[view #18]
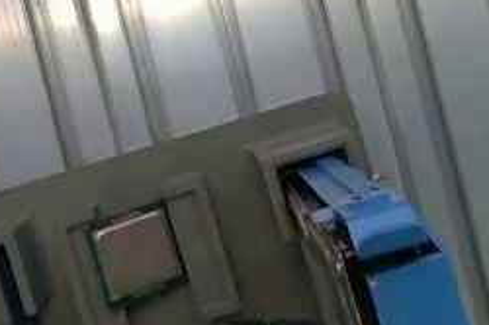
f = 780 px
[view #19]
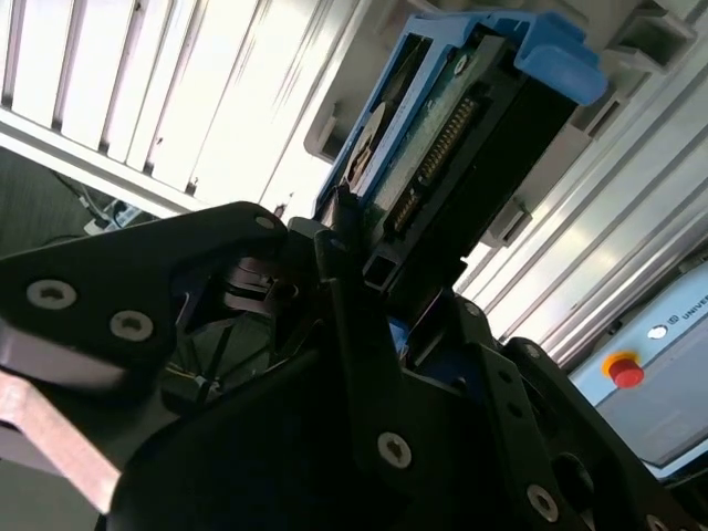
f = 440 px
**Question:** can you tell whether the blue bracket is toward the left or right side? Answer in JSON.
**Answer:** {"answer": "right"}

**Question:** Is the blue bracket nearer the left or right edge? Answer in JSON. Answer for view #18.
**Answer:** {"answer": "right"}

